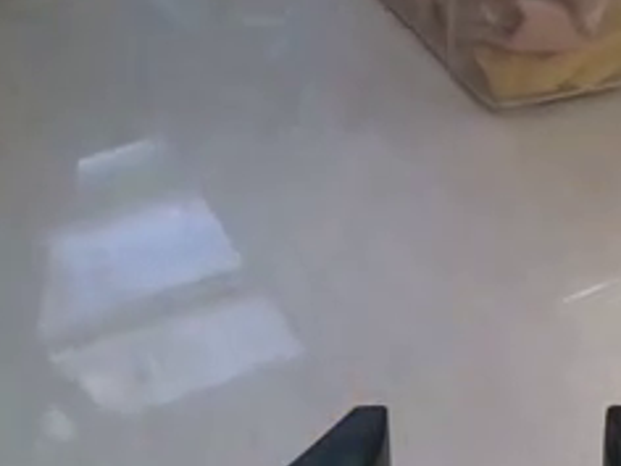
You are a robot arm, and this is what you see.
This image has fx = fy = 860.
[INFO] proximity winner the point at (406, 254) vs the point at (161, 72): The point at (406, 254)
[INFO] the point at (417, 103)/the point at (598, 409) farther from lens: The point at (417, 103)
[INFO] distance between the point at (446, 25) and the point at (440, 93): 31 millimeters
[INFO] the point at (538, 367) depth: 247 millimeters
